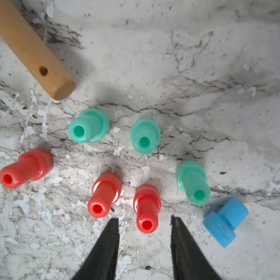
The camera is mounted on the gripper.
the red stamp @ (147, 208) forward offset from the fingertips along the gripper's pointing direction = 3.0 centimetres
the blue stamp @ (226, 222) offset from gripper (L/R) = 7.7 centimetres right
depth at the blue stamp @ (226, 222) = 14.2 centimetres
